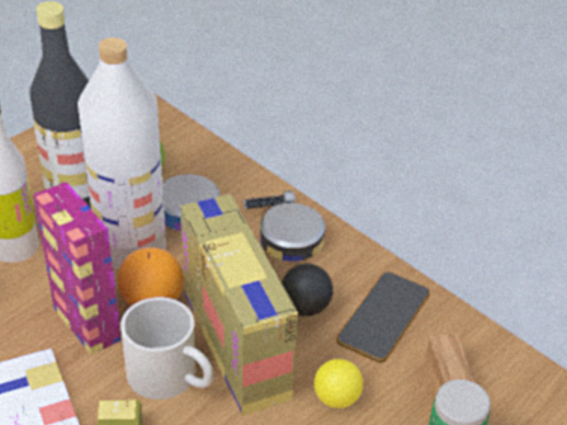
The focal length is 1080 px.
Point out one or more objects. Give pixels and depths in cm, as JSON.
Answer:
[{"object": "mug", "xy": [162, 365], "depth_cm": 121.6}, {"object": "bolt", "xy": [269, 201], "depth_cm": 149.0}]

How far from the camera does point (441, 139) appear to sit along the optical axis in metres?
2.606

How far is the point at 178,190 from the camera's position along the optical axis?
147.1 cm

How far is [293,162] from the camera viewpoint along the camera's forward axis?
252.1 cm

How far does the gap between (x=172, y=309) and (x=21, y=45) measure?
5.623 feet

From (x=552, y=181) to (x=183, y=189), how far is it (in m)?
1.287

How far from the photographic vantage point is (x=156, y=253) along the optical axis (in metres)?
1.330

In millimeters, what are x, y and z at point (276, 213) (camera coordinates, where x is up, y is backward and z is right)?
(-1, -1446, -9)

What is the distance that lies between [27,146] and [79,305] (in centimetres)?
39.9

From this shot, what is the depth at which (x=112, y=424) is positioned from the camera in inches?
46.63

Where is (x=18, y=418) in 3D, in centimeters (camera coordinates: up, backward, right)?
(-22.8, -121.6, -29.1)

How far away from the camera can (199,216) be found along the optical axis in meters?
1.261

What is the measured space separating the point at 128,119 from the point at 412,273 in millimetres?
424

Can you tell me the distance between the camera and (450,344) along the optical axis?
127.9cm

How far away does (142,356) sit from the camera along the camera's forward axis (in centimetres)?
120.9
